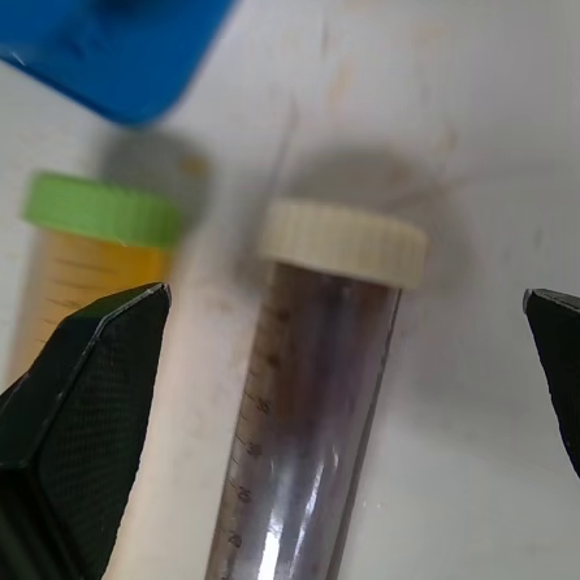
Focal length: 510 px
(1) Width of the green cap at 65,203 greater than 0.025 meters?
Solution: No
(2) Give me a length estimate for the green cap at 65,203.
Solution: About 0.04 meters
(3) Tell me how long the cream cap at 337,241 is, end to end.
Solution: About 0.04 meters
(4) What's the straight distance from the cream cap at 337,241 over to the green cap at 65,203?
Solution: About 0.06 meters
(5) How far does the cream cap at 337,241 lie from the point of view of this shot?
Solution: About 0.10 meters
